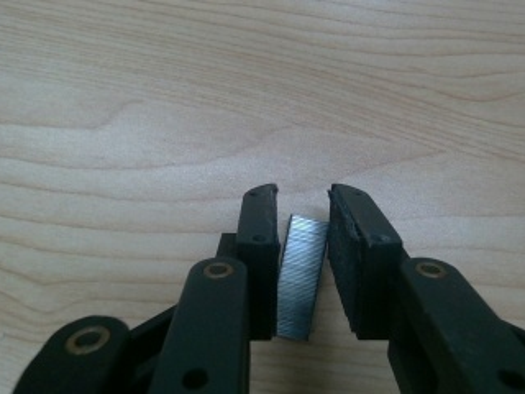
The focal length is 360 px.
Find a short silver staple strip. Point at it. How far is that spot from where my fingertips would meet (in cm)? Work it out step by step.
Where the fingertips would meet: at (302, 224), depth ~ 11.2 cm
Short silver staple strip: at (302, 274), depth ~ 10.7 cm
Forward = object depth - fingertip depth = 10.7 - 11.2 = -0.5 cm
Right of the fingertips ~ 0.0 cm
Down from the fingertips ~ 1.5 cm
Distance = sqrt(forward**2 + right**2 + down**2) = sqrt((-0.5)**2 + 0.0**2 + 1.5**2) = 1.6 cm
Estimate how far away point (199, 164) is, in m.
0.12
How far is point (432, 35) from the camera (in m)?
0.13
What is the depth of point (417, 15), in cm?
13.4
